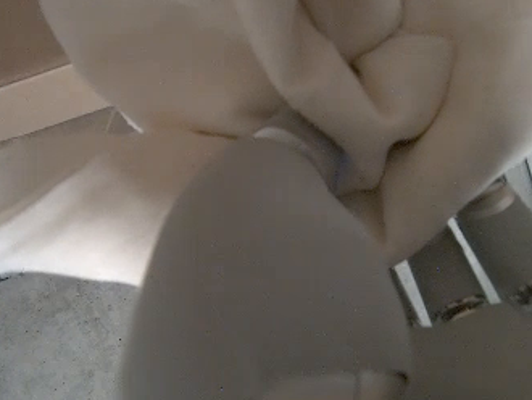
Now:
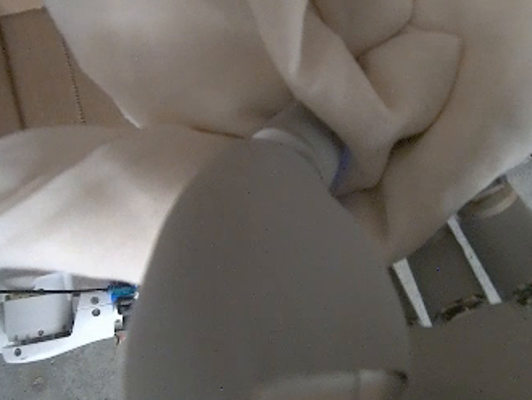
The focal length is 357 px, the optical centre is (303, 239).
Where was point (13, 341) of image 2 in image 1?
out of view
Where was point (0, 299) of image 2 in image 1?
out of view
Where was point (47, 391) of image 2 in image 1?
out of view
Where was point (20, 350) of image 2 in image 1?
out of view
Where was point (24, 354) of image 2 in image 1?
out of view
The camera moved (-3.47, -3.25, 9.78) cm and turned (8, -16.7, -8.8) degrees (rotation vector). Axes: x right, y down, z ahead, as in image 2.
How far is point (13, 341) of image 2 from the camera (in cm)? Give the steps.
In image 1: out of view, so can't triangulate
Depth by eye: about 39.4 cm
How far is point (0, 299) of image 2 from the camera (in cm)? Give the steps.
In image 1: out of view, so can't triangulate
Depth by eye: about 39.4 cm
